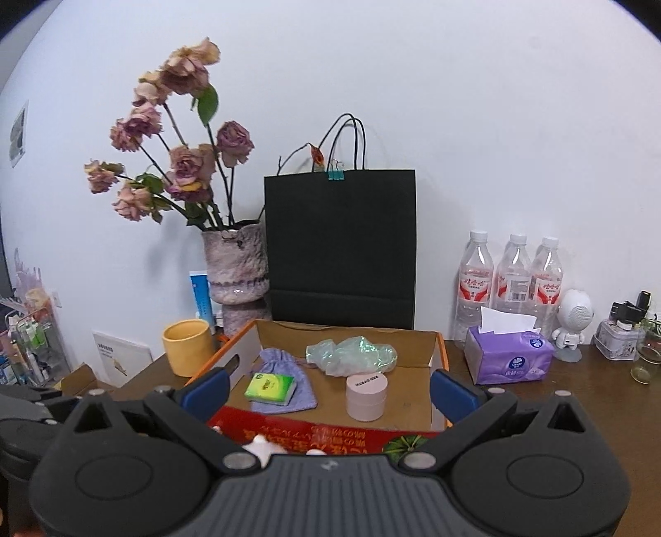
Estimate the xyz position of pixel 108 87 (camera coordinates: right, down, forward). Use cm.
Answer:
(-73.2, -69.4, 62.1)

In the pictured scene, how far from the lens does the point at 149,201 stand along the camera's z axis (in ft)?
1.505

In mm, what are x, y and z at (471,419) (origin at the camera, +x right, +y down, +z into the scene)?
(37, 32, 70)

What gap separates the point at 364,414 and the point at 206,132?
66.9 cm

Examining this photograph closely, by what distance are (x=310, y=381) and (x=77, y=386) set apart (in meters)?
1.300

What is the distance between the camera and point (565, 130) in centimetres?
38.5

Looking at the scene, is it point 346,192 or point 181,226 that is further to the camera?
point 181,226

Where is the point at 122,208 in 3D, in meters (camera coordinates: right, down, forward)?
(-0.354, -0.152, 0.419)

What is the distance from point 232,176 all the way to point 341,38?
364mm

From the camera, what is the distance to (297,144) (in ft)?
1.827

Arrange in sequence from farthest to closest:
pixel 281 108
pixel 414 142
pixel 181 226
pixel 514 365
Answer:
pixel 181 226, pixel 281 108, pixel 414 142, pixel 514 365

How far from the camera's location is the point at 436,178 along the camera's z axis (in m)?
0.507

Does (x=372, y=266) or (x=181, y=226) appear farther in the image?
(x=181, y=226)

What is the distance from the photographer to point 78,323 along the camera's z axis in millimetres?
1085

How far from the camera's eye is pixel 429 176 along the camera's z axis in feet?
1.674

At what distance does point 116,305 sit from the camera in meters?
0.915

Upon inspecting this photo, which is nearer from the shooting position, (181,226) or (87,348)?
(181,226)

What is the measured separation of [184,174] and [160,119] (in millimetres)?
103

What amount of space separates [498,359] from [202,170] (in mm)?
547

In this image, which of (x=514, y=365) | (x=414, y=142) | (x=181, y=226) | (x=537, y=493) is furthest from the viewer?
(x=181, y=226)

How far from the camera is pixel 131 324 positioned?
919 millimetres

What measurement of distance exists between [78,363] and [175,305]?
1094mm

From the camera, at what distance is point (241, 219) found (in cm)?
65.2
